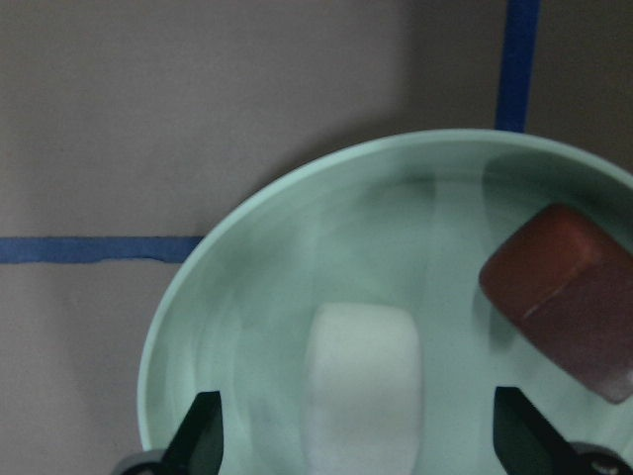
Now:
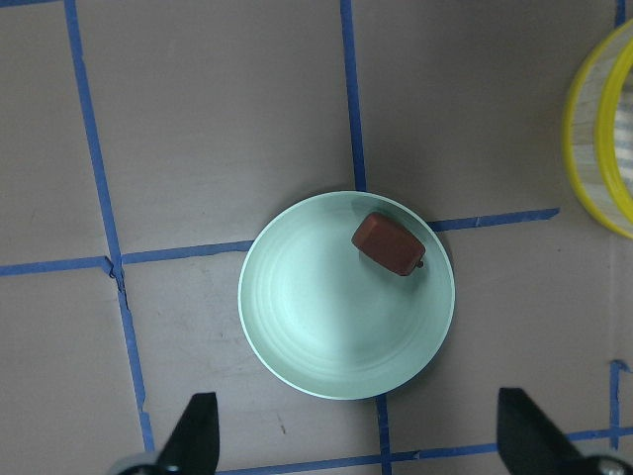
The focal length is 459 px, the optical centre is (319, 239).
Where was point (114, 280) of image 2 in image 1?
out of view
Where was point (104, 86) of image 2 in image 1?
out of view
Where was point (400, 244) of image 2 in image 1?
out of view
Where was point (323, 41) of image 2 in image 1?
out of view
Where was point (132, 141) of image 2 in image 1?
out of view
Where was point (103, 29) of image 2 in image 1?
out of view
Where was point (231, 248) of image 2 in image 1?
[138, 253]
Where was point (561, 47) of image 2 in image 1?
out of view
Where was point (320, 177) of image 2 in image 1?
[402, 80]
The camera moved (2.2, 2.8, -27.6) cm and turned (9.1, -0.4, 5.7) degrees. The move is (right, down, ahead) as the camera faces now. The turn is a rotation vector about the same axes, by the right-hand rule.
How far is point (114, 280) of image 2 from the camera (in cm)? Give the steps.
Same point in image 1: out of view, so can't triangulate
Depth by eye ≈ 44.0 cm
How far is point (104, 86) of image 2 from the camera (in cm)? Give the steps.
Same point in image 1: out of view, so can't triangulate
Depth by eye ≈ 41.1 cm
